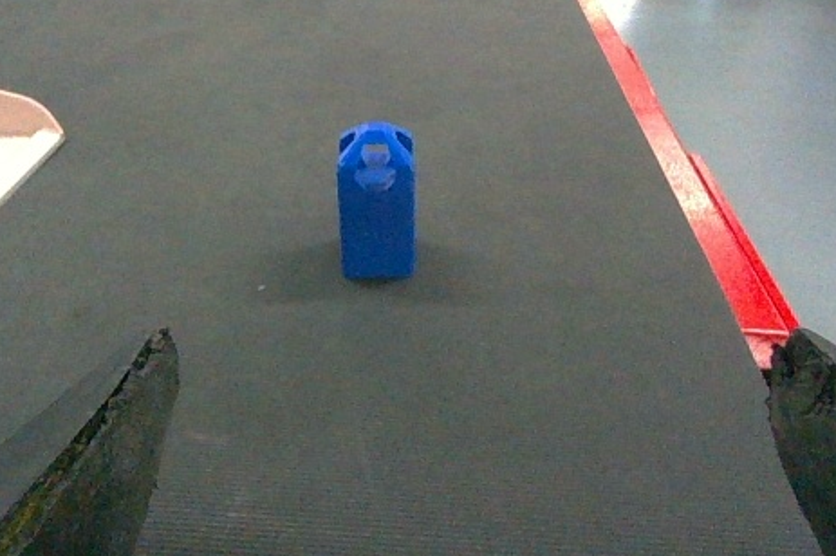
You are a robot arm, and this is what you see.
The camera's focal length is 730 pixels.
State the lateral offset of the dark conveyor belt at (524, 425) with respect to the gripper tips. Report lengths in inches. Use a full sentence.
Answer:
The lateral move that lines the hand up with the dark conveyor belt at (524, 425) is 1.9 inches right.
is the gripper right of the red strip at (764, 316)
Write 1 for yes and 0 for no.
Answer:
0
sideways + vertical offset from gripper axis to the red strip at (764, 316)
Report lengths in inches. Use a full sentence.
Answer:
The alignment correction needed for the red strip at (764, 316) in the tool frame is 8.0 inches right and 8.3 inches down.
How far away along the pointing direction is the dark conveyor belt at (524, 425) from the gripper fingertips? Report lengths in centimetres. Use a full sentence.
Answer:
In the gripper's forward direction, the gap from the tips to the dark conveyor belt at (524, 425) measures 17.5 centimetres.
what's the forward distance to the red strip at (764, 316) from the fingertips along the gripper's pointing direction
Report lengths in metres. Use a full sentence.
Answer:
The approach depth from the fingertips to the red strip at (764, 316) is about 0.262 metres.
